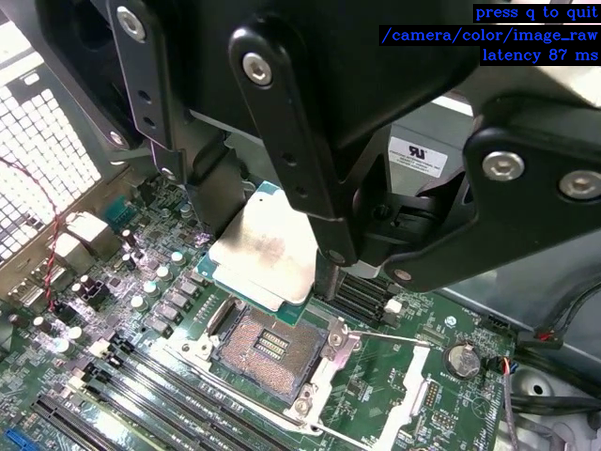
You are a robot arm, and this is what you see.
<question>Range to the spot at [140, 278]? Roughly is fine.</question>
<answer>26 cm</answer>
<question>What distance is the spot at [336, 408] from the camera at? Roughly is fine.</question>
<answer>22 cm</answer>
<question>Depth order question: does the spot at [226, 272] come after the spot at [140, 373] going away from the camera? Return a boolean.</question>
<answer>false</answer>
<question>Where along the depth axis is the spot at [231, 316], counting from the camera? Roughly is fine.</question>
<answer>25 cm</answer>
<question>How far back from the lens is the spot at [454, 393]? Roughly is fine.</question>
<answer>23 cm</answer>
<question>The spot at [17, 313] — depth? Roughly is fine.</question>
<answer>24 cm</answer>
